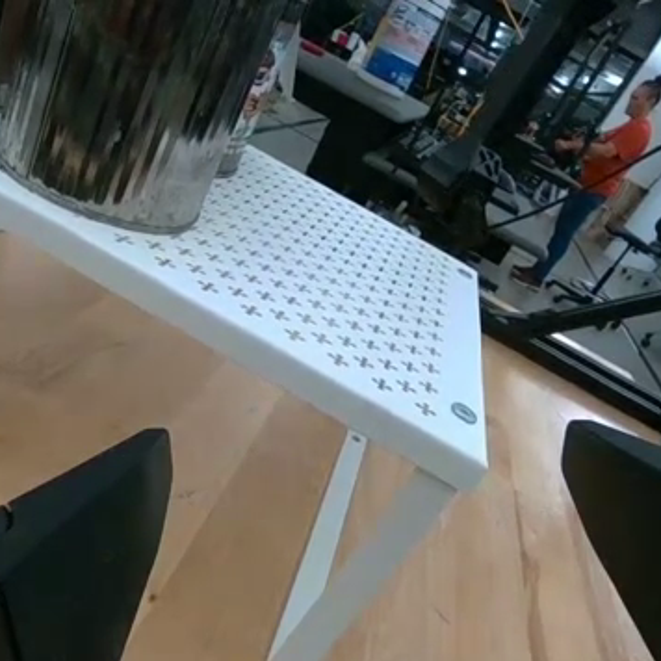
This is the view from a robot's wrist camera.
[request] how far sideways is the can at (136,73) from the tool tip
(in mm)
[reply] 62 millimetres left
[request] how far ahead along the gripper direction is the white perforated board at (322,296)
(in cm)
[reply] 12.9 centimetres
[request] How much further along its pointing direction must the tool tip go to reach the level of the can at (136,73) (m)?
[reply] 0.099 metres
